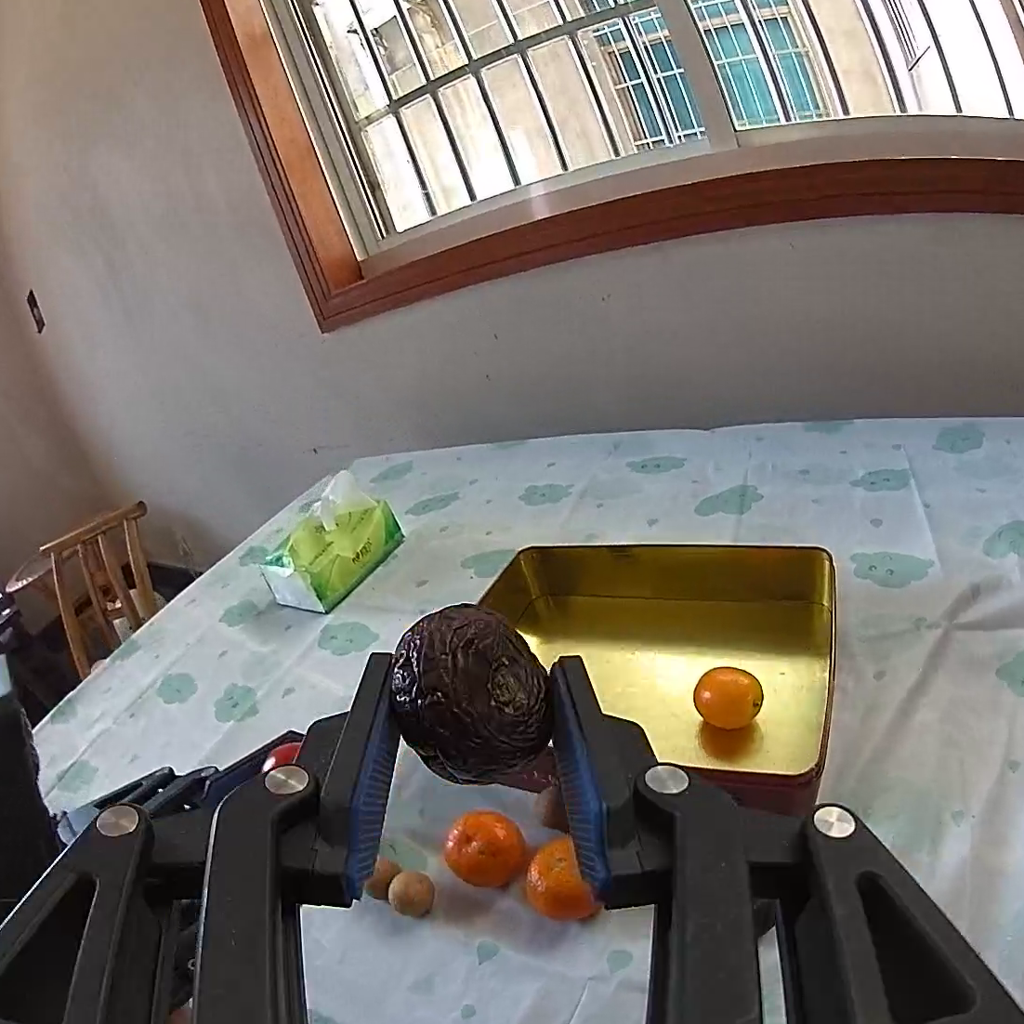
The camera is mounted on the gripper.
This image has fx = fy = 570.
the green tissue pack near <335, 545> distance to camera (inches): 22.3
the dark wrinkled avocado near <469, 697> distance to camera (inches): 4.1
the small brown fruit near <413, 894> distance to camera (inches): 9.7
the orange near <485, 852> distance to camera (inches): 9.7
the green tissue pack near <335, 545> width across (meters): 0.093
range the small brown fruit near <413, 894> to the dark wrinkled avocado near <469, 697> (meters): 0.212
